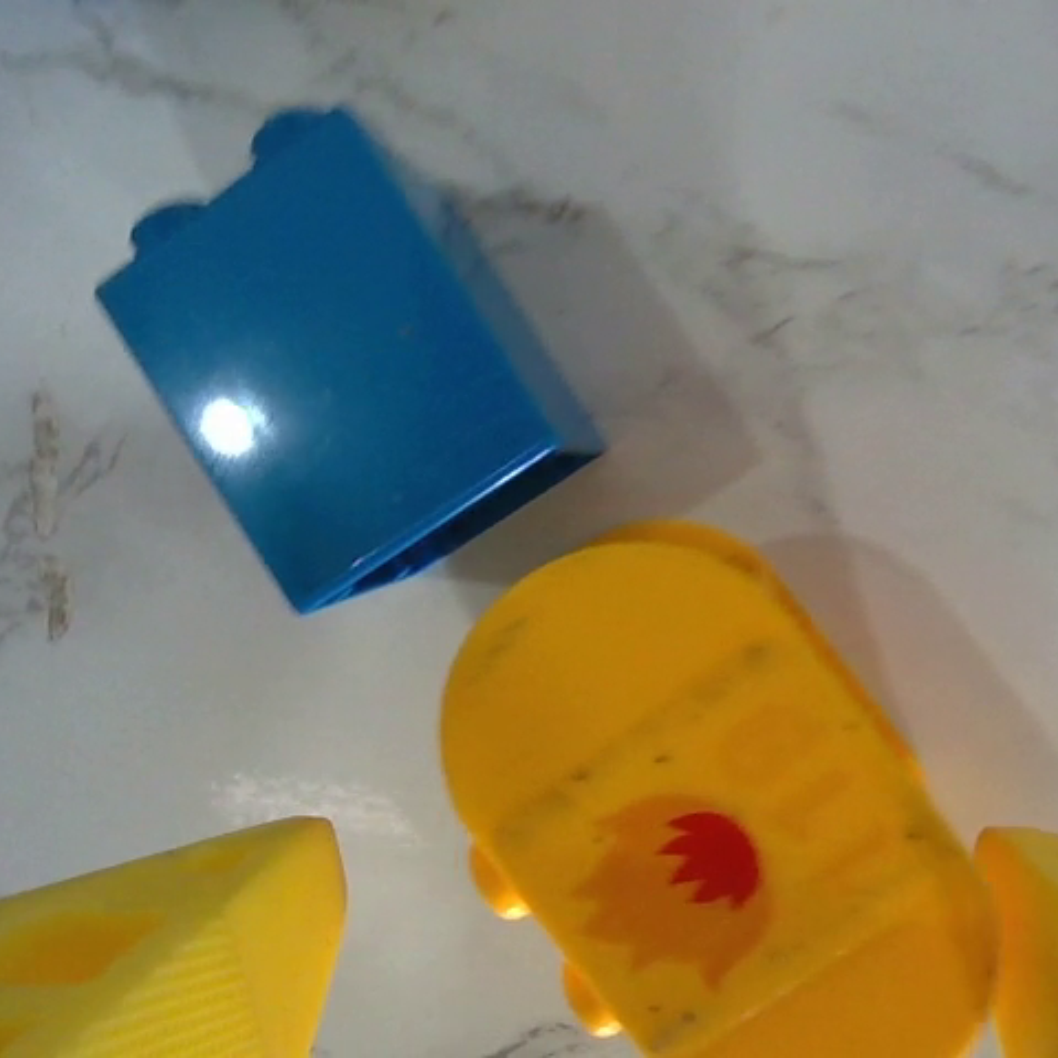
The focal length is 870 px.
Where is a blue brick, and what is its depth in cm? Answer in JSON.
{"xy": [344, 455], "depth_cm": 8.2}
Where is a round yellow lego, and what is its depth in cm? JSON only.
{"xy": [697, 849], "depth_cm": 8.2}
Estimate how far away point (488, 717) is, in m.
0.08
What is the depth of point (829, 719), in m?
0.08
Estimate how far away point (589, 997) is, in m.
0.09
